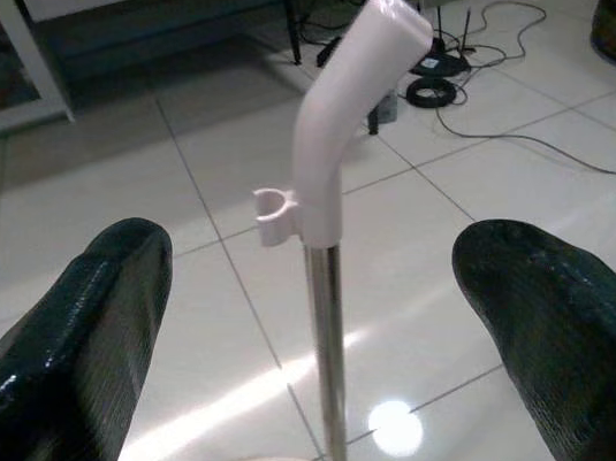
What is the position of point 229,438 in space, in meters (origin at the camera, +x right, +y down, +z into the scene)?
(-0.124, 0.328, 0.743)

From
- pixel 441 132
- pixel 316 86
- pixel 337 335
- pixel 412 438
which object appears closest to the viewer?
pixel 316 86

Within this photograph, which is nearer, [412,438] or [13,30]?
[412,438]

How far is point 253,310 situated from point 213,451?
25.7cm

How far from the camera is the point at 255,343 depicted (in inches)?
33.69

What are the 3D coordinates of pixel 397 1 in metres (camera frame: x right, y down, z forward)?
(0.031, -0.079, 0.159)

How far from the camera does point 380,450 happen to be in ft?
2.349

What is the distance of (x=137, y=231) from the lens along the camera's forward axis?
0.278 feet

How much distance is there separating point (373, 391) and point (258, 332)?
23.1cm

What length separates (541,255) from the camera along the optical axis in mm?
79

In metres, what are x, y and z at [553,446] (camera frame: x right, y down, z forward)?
(0.040, 0.035, 0.079)

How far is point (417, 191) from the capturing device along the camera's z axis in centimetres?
109.6

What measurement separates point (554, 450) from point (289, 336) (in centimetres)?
79.9

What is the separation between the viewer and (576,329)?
0.223 ft

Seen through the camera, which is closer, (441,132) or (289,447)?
(289,447)

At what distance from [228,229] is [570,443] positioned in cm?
101.6

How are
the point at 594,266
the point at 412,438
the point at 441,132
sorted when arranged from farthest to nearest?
the point at 441,132, the point at 412,438, the point at 594,266

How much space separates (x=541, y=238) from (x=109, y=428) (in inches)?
3.00

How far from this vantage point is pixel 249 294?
0.931 meters

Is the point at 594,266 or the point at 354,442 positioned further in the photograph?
the point at 354,442

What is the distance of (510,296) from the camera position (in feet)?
0.276

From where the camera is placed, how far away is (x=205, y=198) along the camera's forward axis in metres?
1.152

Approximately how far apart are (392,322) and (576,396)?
2.667ft
